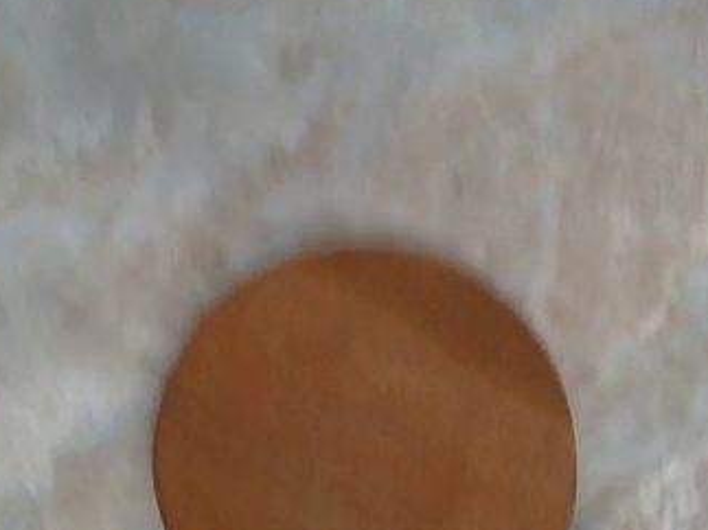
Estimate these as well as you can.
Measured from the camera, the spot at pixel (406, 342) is 22.4 centimeters away.
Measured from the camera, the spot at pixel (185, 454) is 21.0 centimeters away.
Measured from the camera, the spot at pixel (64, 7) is 24.6 centimeters away.
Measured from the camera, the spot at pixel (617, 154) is 26.0 centimeters away.
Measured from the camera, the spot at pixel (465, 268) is 24.4 centimeters away.
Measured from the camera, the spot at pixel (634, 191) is 25.8 centimeters away.
